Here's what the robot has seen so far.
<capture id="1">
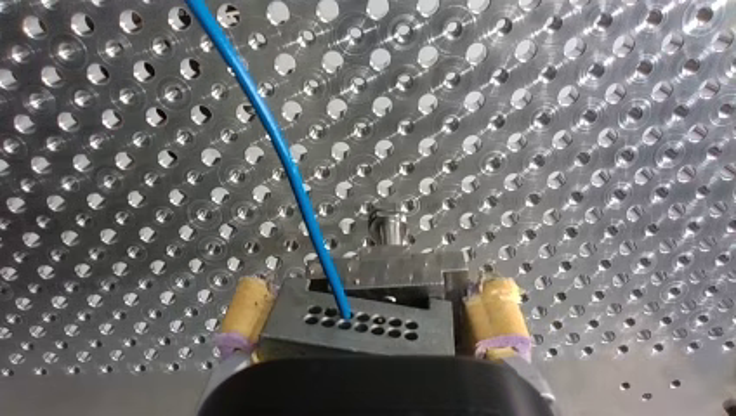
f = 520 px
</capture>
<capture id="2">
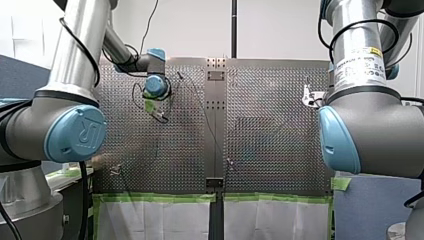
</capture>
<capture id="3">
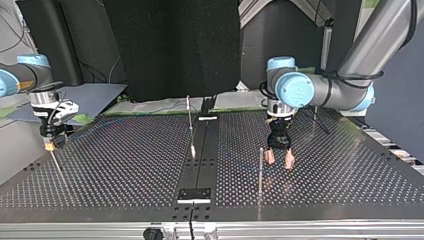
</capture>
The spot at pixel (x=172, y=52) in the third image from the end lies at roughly 0.228 metres from the camera.
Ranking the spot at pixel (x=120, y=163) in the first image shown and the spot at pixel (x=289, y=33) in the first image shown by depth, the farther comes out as the spot at pixel (x=120, y=163) in the first image shown.
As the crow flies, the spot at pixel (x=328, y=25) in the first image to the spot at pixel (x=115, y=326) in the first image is 0.212 metres.
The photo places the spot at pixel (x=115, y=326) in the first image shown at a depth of 0.305 metres.
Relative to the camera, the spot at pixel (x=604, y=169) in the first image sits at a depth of 0.251 metres.
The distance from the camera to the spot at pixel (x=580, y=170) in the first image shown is 0.252 metres.
